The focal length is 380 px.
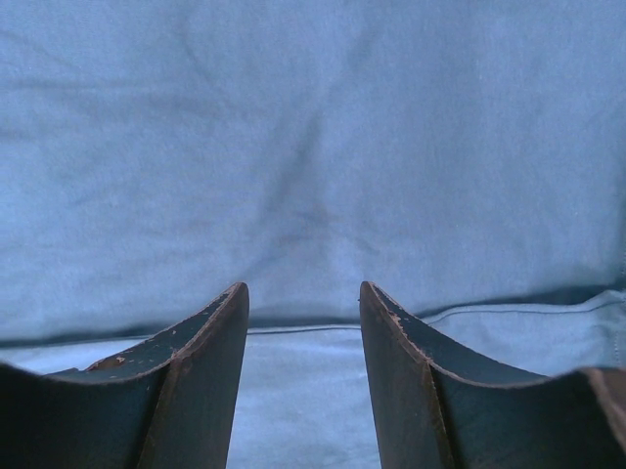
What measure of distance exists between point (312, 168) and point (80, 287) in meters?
0.156

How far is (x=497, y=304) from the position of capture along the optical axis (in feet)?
0.725

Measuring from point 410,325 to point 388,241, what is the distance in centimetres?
11.9

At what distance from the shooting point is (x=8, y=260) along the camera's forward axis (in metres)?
0.222

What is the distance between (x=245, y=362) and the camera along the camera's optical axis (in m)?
0.234

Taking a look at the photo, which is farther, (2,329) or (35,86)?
(2,329)

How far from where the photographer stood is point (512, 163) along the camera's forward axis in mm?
203

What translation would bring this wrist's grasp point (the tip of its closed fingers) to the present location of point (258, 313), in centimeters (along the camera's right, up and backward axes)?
(-2.8, -2.5, -7.9)

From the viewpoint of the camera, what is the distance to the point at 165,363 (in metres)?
0.073

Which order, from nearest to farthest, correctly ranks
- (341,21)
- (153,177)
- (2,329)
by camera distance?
1. (341,21)
2. (153,177)
3. (2,329)

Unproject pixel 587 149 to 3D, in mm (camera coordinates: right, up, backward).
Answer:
(145, 46, -200)

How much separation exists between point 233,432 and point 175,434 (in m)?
0.201

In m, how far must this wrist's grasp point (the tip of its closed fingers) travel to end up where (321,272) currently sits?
0.072

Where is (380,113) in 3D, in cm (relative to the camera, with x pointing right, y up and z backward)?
(3.6, 6.5, -20.0)

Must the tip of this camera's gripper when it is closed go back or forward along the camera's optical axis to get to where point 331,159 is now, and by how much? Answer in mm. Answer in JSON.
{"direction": "forward", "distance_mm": 57}

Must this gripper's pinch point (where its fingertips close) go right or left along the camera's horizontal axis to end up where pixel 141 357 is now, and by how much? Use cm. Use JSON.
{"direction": "left", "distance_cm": 3.1}

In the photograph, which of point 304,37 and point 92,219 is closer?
point 304,37

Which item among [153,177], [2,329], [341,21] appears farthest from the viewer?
[2,329]

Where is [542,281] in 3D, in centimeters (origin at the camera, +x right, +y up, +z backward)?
(13.1, -2.5, -21.7)

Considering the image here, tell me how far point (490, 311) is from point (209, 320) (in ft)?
0.580

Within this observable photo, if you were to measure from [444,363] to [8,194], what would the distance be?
0.248 meters

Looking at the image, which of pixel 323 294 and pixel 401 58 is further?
pixel 323 294

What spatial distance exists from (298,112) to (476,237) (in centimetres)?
11.9

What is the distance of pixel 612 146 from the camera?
7.85 inches

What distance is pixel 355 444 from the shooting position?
0.802 feet

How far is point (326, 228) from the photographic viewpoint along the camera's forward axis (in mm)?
215

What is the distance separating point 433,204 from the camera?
210 mm
